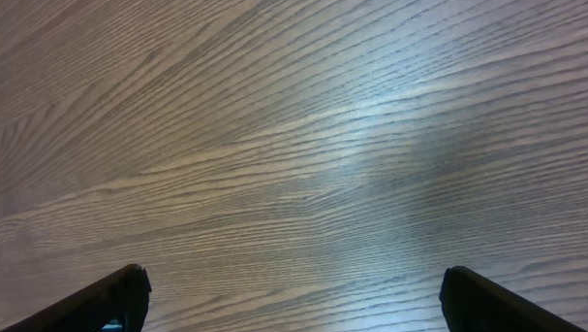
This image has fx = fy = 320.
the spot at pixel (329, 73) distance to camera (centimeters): 28
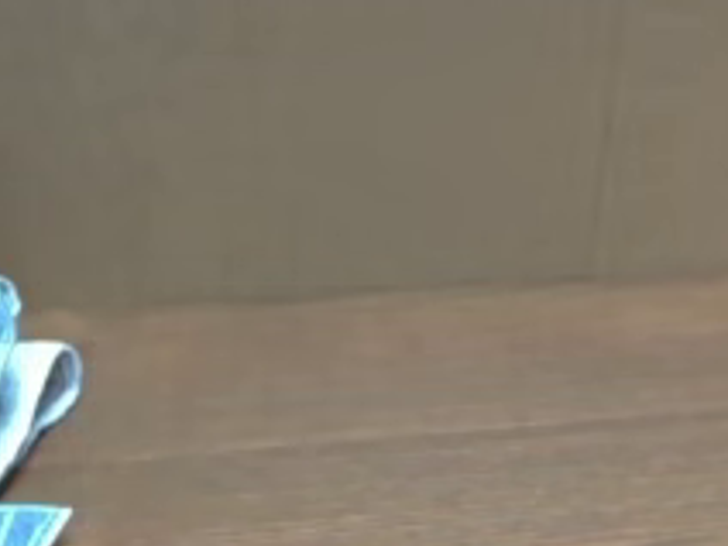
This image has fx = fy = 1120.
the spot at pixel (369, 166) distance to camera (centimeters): 60
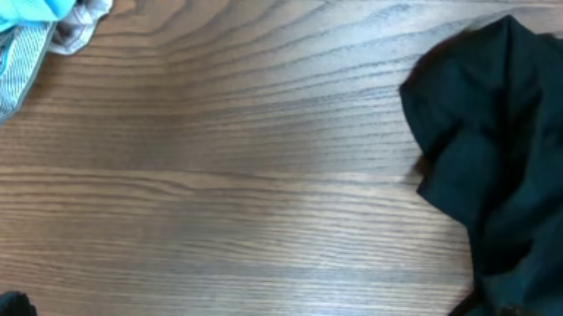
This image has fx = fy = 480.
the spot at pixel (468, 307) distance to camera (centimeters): 37
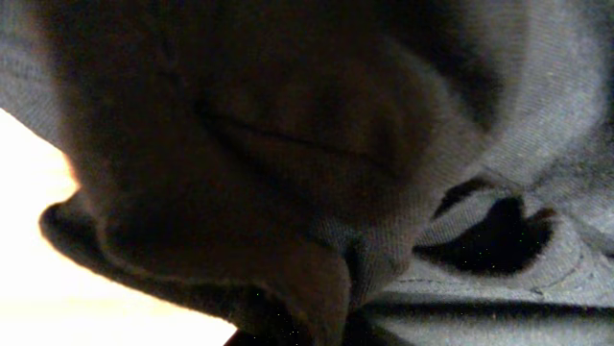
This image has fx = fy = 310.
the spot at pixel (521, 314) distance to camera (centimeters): 12
